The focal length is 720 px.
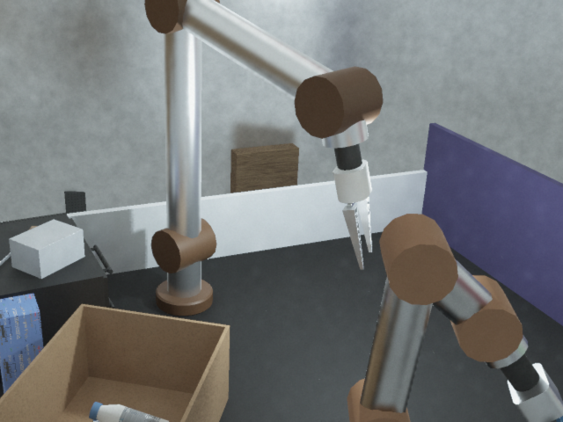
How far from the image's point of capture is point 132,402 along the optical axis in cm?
140.0

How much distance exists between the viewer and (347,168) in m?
1.259

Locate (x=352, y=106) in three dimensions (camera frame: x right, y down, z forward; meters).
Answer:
(0.116, -0.171, 1.185)

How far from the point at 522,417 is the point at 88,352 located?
0.867 m

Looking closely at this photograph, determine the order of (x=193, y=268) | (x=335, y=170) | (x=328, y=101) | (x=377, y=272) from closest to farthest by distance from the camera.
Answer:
(x=328, y=101) < (x=335, y=170) < (x=193, y=268) < (x=377, y=272)

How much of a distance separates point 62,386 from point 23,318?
15.7 centimetres

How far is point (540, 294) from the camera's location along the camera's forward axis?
1.799 metres

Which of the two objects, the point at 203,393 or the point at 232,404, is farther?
the point at 232,404

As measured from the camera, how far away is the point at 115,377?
1454 millimetres

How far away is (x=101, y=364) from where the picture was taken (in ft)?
4.750

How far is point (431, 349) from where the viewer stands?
162.4 centimetres

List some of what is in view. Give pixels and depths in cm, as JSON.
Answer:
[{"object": "box", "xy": [47, 248], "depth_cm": 142.5}]

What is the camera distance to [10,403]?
3.789 feet

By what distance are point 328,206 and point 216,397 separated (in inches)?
34.18

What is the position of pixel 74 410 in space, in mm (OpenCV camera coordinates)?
(-396, 381, 1369)

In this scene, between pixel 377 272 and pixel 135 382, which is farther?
pixel 377 272

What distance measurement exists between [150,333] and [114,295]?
0.407 metres

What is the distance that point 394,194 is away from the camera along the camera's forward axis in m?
2.153
